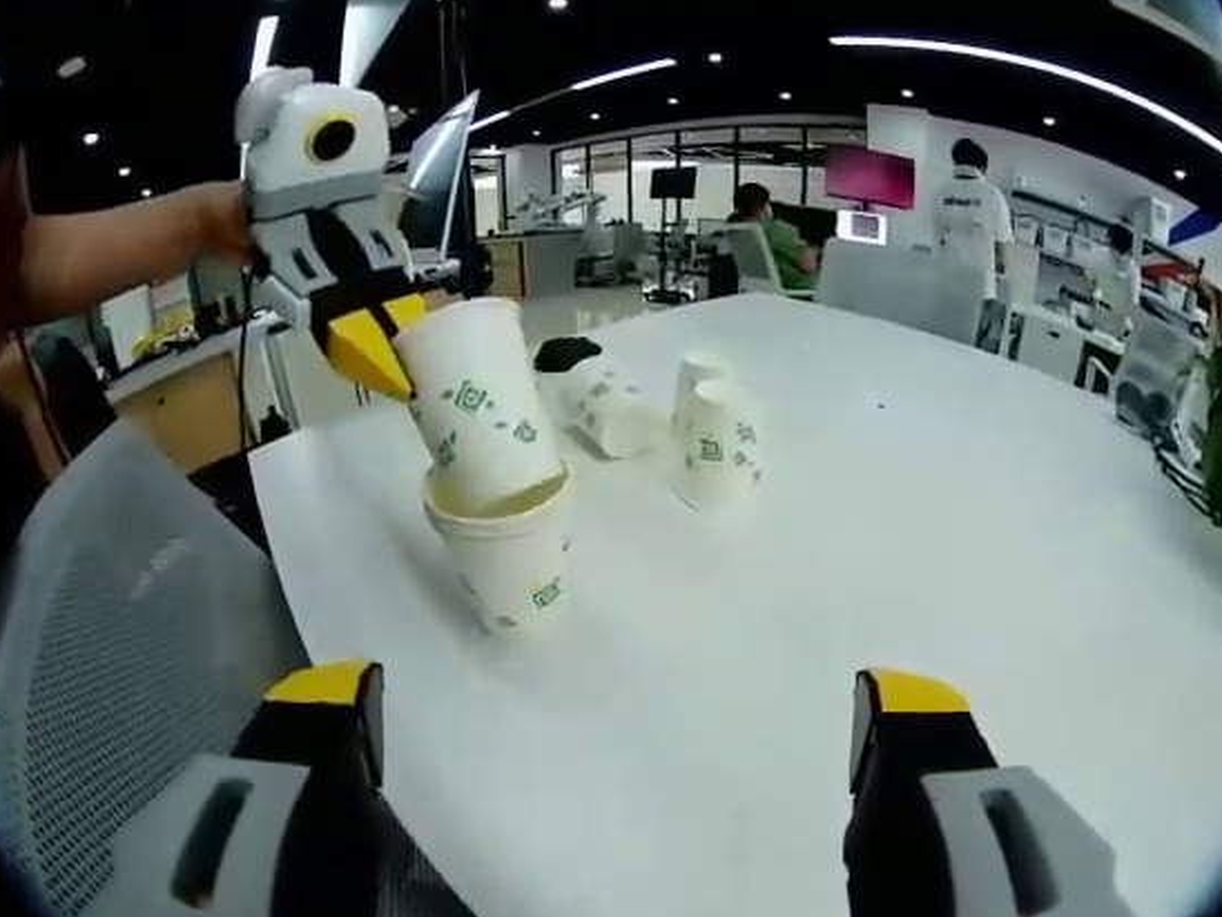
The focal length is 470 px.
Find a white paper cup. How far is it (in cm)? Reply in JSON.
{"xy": [476, 407], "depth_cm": 18.7}
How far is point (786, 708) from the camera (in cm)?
19.7
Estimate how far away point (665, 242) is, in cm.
484.9
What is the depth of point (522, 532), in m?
0.20
